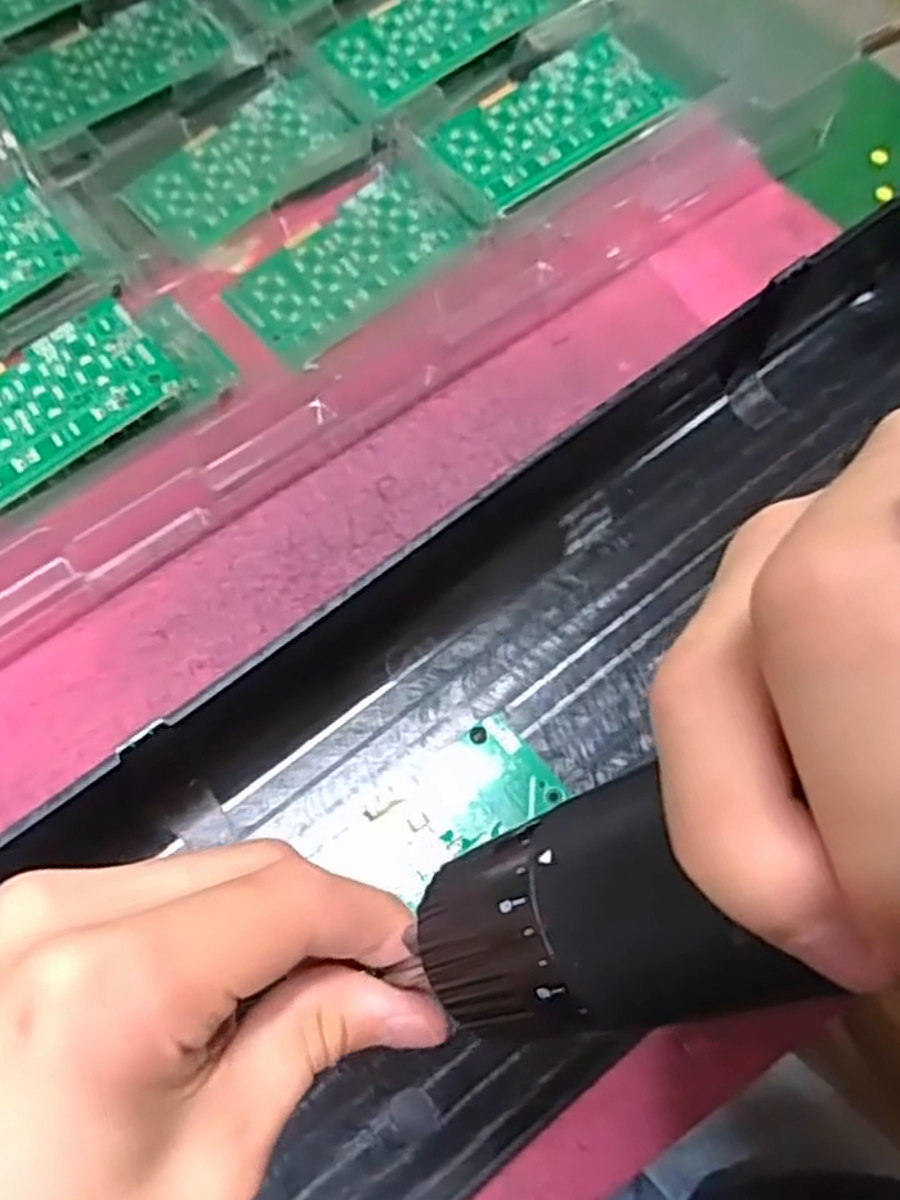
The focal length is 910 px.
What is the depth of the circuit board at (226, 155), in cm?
36.5
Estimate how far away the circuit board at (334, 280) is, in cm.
34.2
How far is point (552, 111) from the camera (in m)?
0.347
